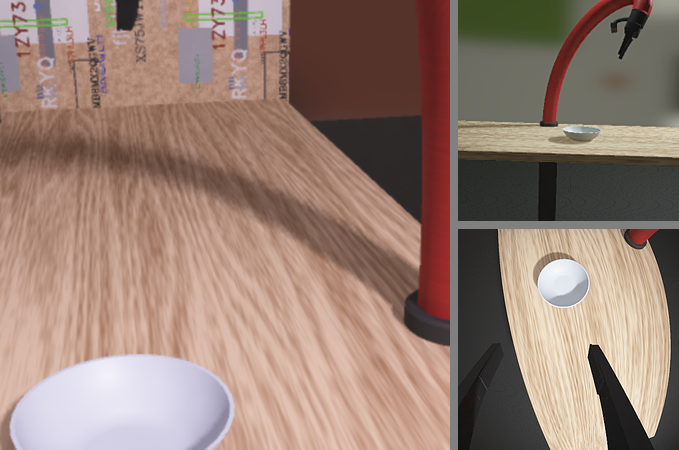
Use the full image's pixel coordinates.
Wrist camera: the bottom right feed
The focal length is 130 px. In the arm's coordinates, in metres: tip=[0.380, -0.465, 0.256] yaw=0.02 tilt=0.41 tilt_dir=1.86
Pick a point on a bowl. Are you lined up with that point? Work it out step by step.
Bowl: pixel (563, 283)
Spot straight below the gripper: (565, 325)
Gap right in the image ≈ -0.007 m
Gap up in the image ≈ 0.133 m
Image right, in the arm's axes = (cos(yaw), sin(yaw)) = (cos(0.02), sin(0.02)) = (1.000, 0.020)
Image up, in the arm's axes = (-sin(yaw), cos(yaw)) = (-0.020, 1.000)
Move = gap right × image right + gap up × image up = -0.007 × (1.000, 0.020) + 0.133 × (-0.020, 1.000) = (-0.010, 0.133) m
New position = tip + move = (0.380, -0.465) + (-0.010, 0.133) = (0.370, -0.332) m
Distance to move = √((-0.010)² + 0.133²) = 0.133 m
Lined up (within 0.02 m)? 0.133 ≥ 0.02, so no
